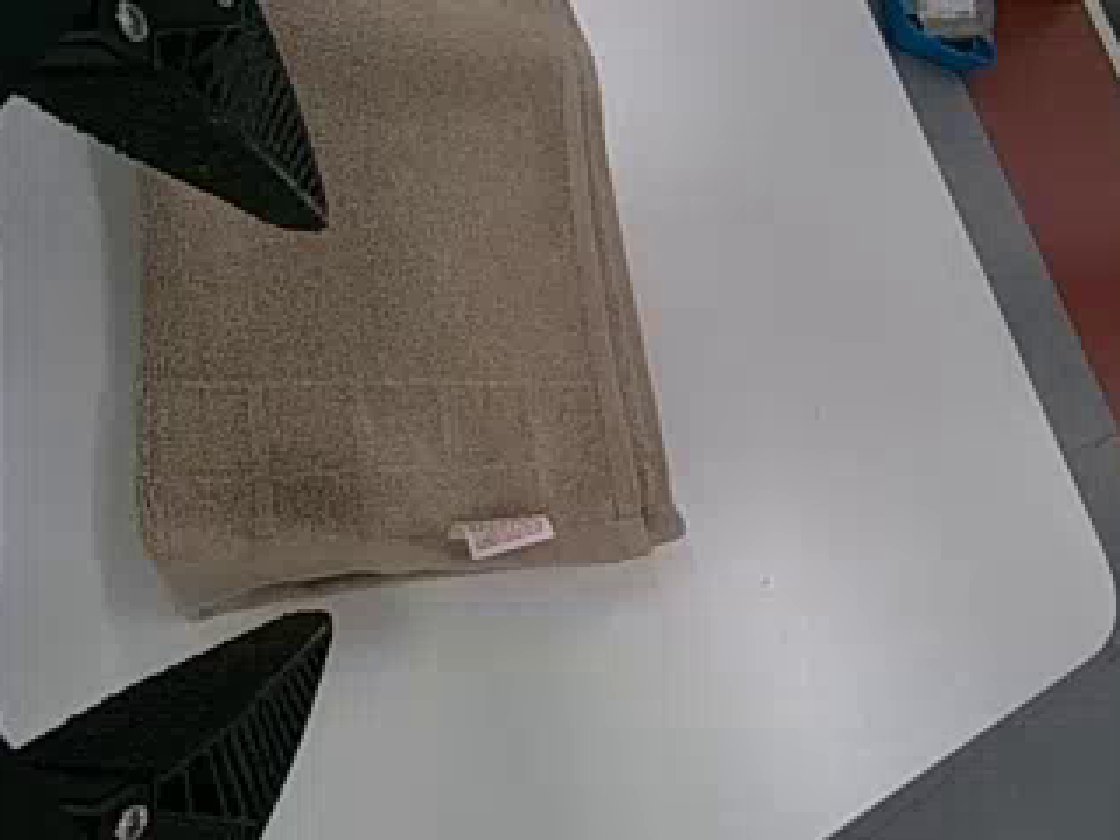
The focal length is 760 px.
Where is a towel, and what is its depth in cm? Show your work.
Pixel: (393, 376)
Edge pixels: (144, 319), (624, 260)
Size in the image = sqrt((624 - 144)^2 + (319 - 260)^2) = 484 px
Actual size ≈ 17.2 cm
Depth = focal length * actual size / size in the image = 760 * 17.2 / 484 = 27.0 cm
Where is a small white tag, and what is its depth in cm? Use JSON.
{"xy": [491, 537], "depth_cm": 24.0}
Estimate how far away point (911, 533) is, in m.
0.351
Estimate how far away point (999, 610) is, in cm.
36.2
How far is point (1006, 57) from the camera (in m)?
2.160
